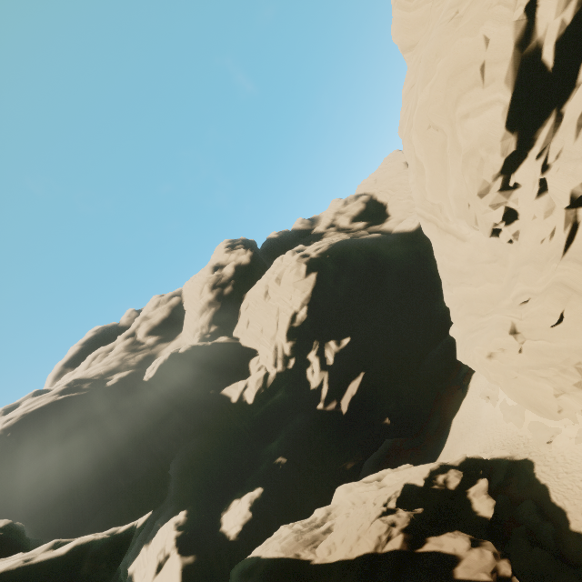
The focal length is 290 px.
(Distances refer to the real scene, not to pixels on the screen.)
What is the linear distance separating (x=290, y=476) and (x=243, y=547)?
31.9 feet

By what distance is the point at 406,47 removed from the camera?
85.7 ft

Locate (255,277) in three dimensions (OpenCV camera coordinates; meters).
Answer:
(-9.67, -3.55, 78.31)

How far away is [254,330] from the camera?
6066cm

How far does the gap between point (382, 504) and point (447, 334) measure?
39.7 metres

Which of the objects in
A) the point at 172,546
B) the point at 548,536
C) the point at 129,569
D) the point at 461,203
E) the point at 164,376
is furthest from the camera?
the point at 164,376

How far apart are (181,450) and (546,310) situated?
52778 millimetres

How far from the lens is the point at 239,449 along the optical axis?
46344mm

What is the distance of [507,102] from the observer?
48.5 feet

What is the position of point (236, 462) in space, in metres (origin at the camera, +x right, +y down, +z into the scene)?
(-8.19, 25.96, 44.06)

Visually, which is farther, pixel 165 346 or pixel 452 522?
pixel 165 346

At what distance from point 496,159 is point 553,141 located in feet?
8.14

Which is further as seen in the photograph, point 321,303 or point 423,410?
point 321,303

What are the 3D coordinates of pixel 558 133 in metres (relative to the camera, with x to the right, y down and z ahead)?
(13.68, -8.06, 14.87)

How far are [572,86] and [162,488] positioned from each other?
6455 cm

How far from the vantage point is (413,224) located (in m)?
68.7

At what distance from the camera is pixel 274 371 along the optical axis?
174 feet

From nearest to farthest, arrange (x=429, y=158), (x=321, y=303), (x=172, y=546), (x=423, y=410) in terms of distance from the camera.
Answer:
(x=429, y=158)
(x=172, y=546)
(x=423, y=410)
(x=321, y=303)

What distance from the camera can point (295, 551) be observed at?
16938 mm

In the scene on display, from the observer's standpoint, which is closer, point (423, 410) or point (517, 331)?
point (517, 331)

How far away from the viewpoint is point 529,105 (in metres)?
14.9

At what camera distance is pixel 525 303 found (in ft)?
67.6

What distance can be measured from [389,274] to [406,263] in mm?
5977
